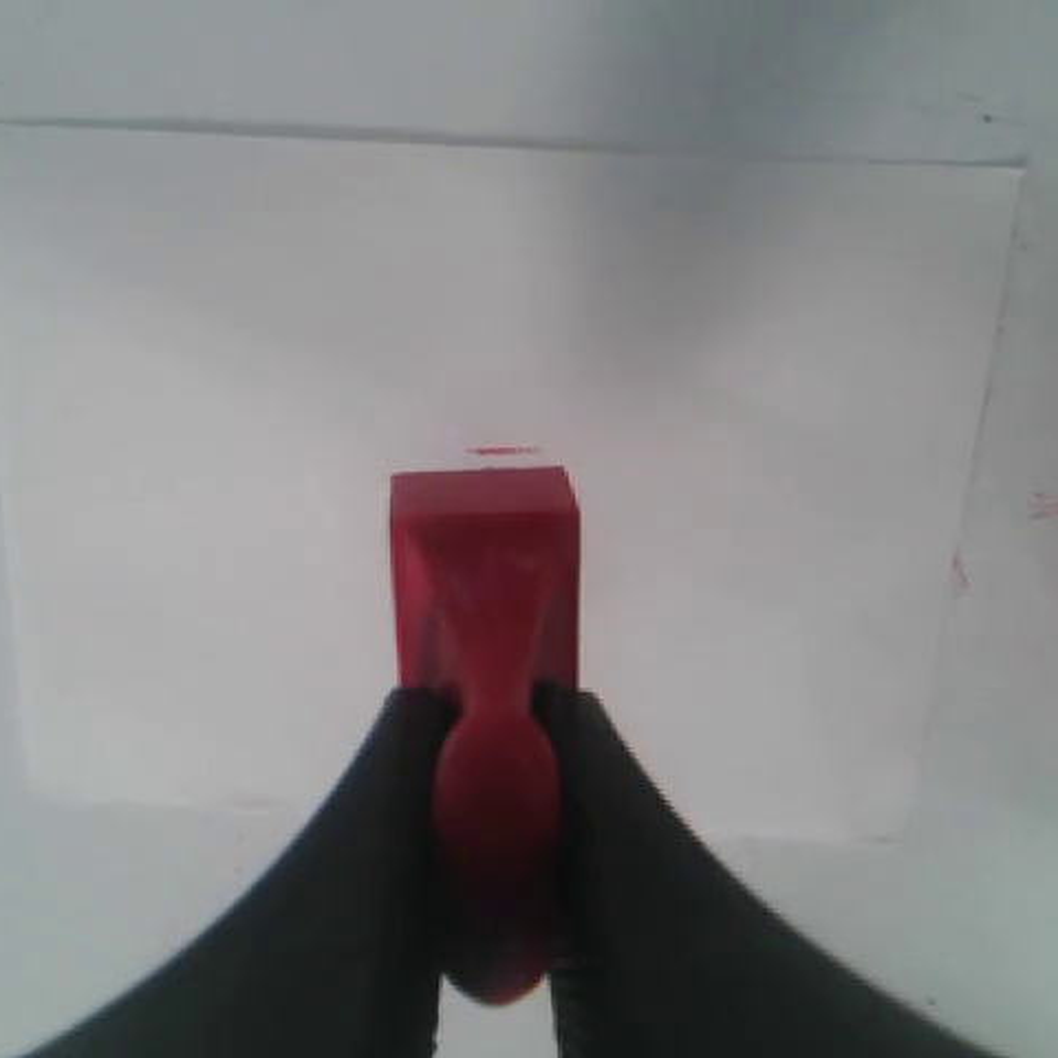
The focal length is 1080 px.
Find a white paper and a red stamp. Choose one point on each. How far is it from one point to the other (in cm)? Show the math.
White paper: pixel (175, 441), depth: about 16.6 cm
Red stamp: pixel (481, 541), depth: about 10.9 cm
Offset in the image plane: about 4.8 cm
Depth offset = 16.6 - 10.9 = 5.7 cm
Distance = sqrt(offset in the image plane^2 + depth offset^2) = sqrt(4.8^2 + 5.7^2) = 7.5 cm
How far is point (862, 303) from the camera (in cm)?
15.7
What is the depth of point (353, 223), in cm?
15.6
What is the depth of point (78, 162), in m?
0.155
